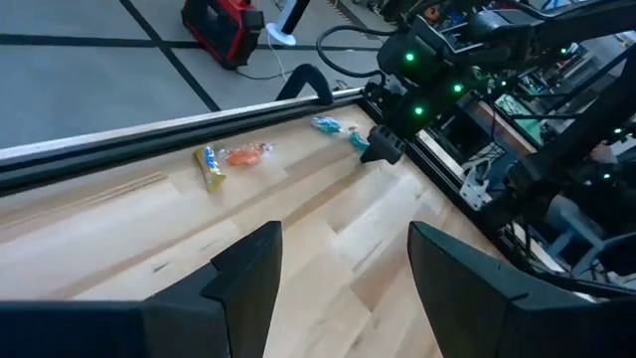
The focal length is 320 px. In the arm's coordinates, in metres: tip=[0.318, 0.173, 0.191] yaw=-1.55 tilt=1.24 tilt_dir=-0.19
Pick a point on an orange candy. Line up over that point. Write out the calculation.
Orange candy: pixel (246, 154)
Spot straight below the gripper: below the image
Error right in the image ≈ -0.009 m
Error up in the image ≈ 0.248 m
Image right, in the arm's axes = (cos(yaw), sin(yaw)) = (cos(-1.55), sin(-1.55)) = (0.021, -1.000)
Image up, in the arm's axes = (-sin(yaw), cos(yaw)) = (1.000, 0.021)
Move = error right × image right + error up × image up = -0.009 × (0.021, -1.000) + 0.248 × (1.000, 0.021) = (0.248, 0.014) m
New position = tip + move = (0.318, 0.173) + (0.248, 0.014) = (0.566, 0.187) m
Distance to move = √(0.248² + 0.014²) = 0.248 m
Lined up before the move (within 0.02 m)? 0.248 ≥ 0.02, so no
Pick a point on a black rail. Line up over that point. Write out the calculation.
Black rail: pixel (149, 134)
Spot straight below the gripper: below the image
Error right in the image ≈ -0.112 m
Error up in the image ≈ 0.210 m
Image right, in the arm's axes = (cos(yaw), sin(yaw)) = (cos(-1.55), sin(-1.55)) = (0.021, -1.000)
Image up, in the arm's axes = (-sin(yaw), cos(yaw)) = (1.000, 0.021)
Move = error right × image right + error up × image up = -0.112 × (0.021, -1.000) + 0.210 × (1.000, 0.021) = (0.208, 0.116) m
New position = tip + move = (0.318, 0.173) + (0.208, 0.116) = (0.526, 0.289) m
Distance to move = √(0.208² + 0.116²) = 0.238 m
Lined up before the move (within 0.02 m)? 0.238 ≥ 0.02, so no
